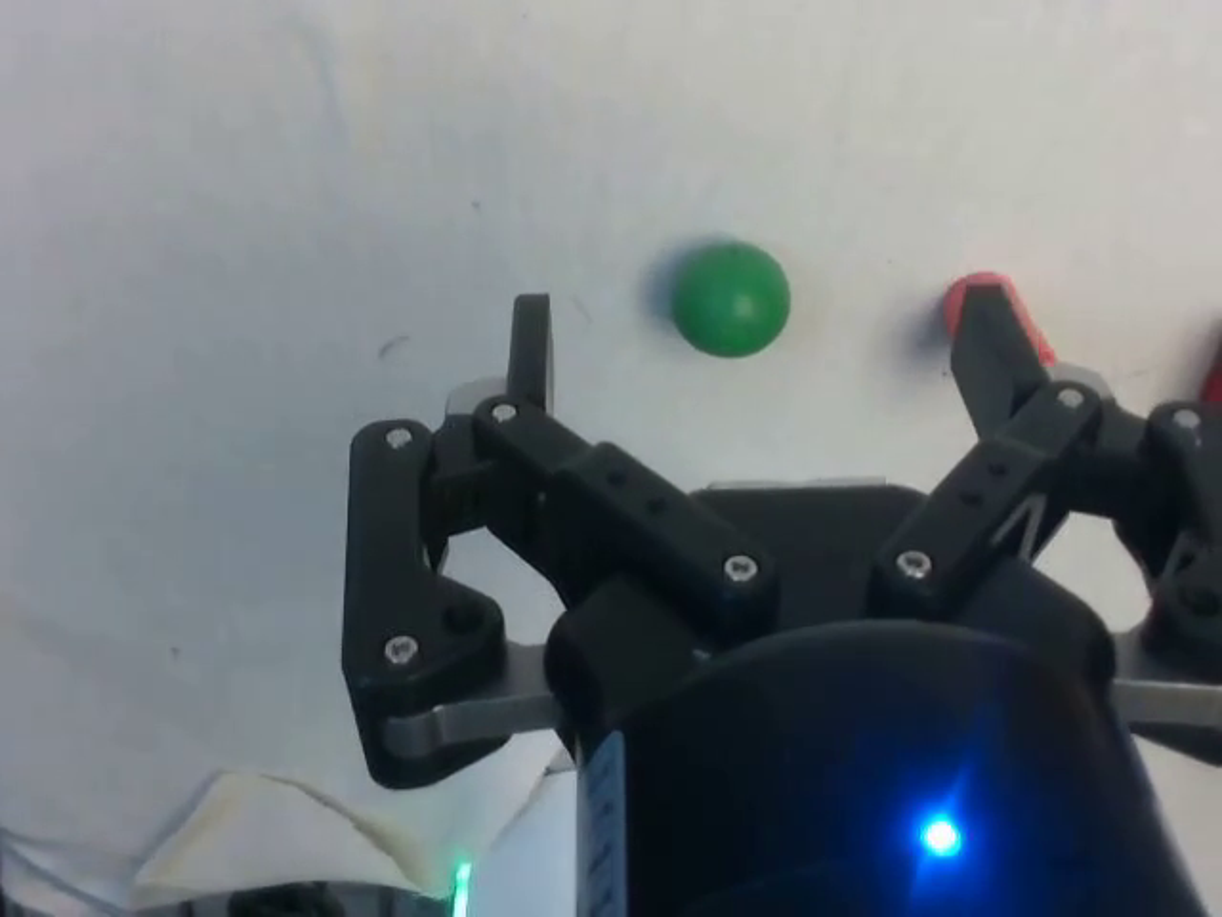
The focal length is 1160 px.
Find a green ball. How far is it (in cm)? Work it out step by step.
Pixel: (732, 287)
Endpoints: (673, 299), (789, 299)
Apparent size = 789 - 673 = 116 px
Actual size ≈ 4.2 cm
Distance from the camera = focal length × actual size / apparent size = 1160 × 4.2 / 116 = 42.0 cm
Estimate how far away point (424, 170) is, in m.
0.428
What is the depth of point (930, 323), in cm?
46.2
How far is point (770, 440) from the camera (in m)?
0.497
